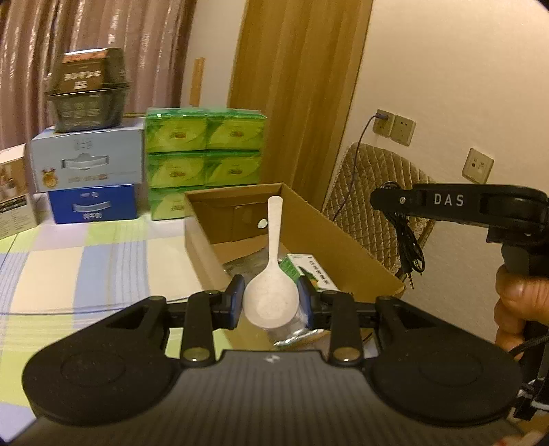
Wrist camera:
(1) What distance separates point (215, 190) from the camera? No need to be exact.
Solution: From the viewpoint of this photo, point (215, 190) is 47 cm away.
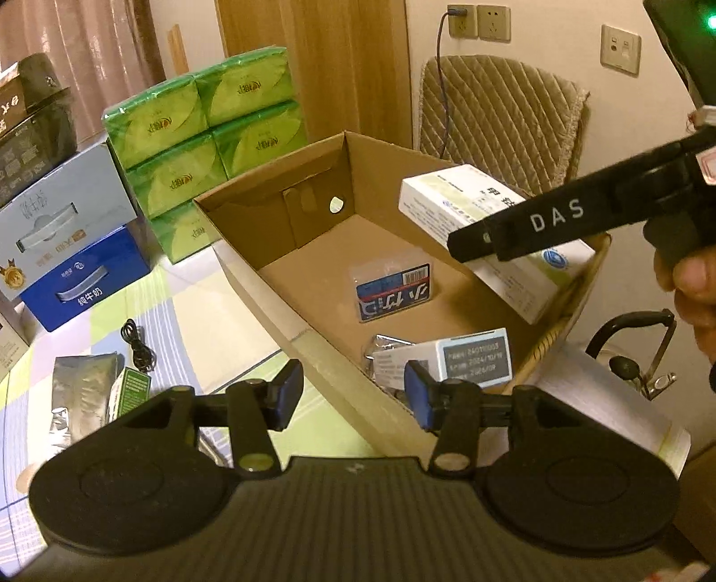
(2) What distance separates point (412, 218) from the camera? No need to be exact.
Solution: From the viewpoint of this photo, point (412, 218) is 22 cm away.
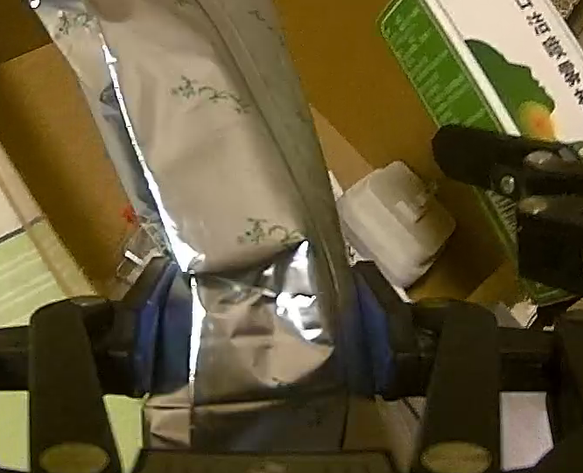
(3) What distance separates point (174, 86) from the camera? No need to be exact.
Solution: From the viewpoint of this photo, point (174, 86) is 12 cm away.
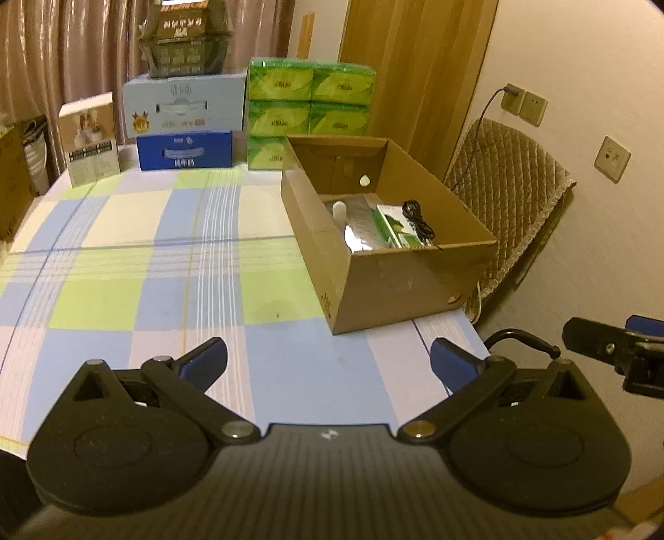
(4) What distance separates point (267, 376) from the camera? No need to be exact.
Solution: From the viewpoint of this photo, point (267, 376) is 33 cm away.
